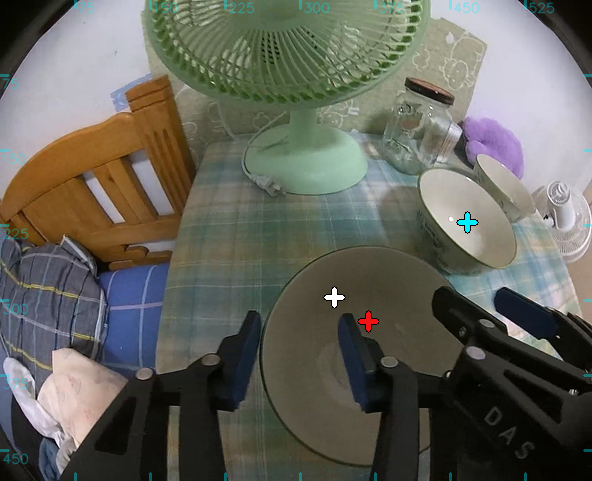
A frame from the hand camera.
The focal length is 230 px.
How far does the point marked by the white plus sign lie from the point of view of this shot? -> ~13.8 cm
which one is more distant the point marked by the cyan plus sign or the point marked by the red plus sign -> the point marked by the cyan plus sign
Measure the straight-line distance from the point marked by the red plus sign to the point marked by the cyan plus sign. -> ~18.3 cm
